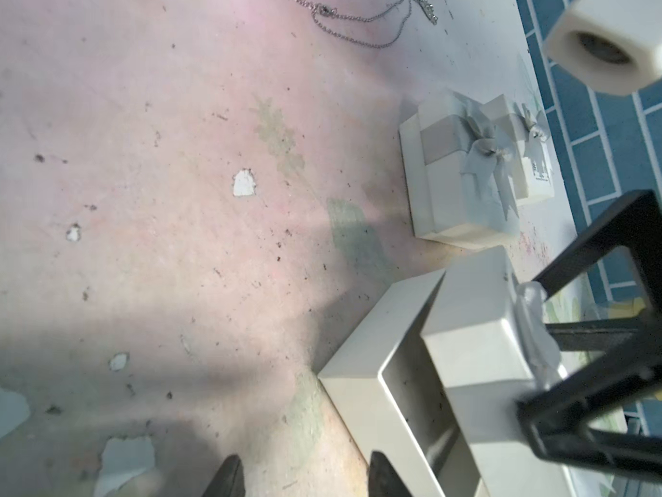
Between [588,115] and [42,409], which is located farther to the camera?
[588,115]

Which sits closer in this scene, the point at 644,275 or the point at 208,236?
the point at 208,236

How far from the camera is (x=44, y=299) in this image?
75mm

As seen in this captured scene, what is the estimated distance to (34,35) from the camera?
8.8 cm

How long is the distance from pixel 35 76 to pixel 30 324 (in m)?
0.063

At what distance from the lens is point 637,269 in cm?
13.0

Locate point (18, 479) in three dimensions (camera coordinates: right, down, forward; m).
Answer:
(-0.070, 0.048, 0.064)

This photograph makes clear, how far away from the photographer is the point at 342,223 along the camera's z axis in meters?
0.157

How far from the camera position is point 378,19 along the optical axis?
0.226m

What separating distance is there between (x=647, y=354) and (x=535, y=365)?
2.3 cm

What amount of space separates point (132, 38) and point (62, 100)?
0.110 feet

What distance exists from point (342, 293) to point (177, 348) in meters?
0.074

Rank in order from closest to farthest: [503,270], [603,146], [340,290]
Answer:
1. [503,270]
2. [340,290]
3. [603,146]

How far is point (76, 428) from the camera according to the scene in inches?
2.86

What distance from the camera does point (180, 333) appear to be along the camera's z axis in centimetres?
9.4

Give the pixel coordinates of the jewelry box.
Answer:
(359, 369)

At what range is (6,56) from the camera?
82 mm

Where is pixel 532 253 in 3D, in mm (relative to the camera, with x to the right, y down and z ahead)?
(200, 6, 342)
